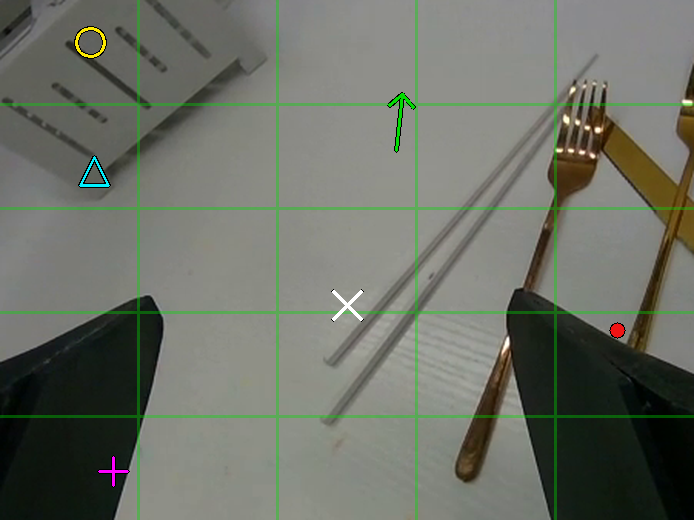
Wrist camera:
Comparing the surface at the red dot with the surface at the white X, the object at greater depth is the surface at the white X.
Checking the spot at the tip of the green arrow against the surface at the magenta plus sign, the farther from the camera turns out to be the spot at the tip of the green arrow.
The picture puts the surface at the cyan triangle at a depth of 0.49 m.
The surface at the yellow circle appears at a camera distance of 0.41 m.
